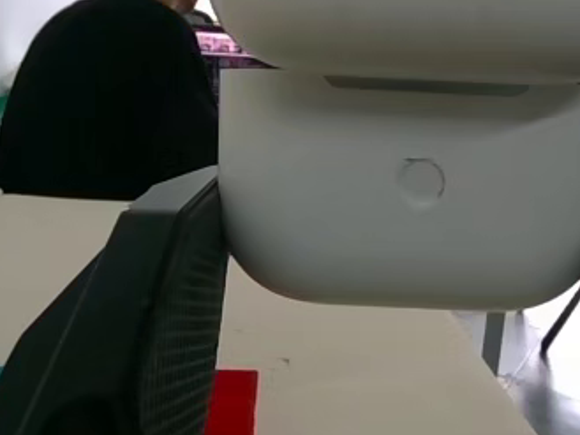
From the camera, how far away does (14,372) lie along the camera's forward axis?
0.217ft

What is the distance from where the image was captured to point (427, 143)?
83 mm

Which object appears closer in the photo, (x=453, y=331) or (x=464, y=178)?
(x=464, y=178)

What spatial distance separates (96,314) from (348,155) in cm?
3.4

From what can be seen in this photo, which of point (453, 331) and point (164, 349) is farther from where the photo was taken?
point (453, 331)

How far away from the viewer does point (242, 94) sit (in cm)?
8.7

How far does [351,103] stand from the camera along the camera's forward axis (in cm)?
8.3

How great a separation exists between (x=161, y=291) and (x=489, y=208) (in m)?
0.040

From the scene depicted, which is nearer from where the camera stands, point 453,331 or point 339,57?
point 339,57

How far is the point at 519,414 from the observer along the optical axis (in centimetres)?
38.6

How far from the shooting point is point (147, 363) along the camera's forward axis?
0.065 meters

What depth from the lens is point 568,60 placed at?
0.071 m

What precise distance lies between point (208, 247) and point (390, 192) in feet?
0.076

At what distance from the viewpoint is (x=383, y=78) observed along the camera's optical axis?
80mm

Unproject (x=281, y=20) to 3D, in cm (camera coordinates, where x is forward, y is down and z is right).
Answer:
(7.3, -2.1, -0.1)

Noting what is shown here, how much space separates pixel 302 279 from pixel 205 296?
1.3 cm

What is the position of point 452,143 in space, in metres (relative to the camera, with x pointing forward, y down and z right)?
(0.083, -0.009, 0.020)

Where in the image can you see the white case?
(423,103)
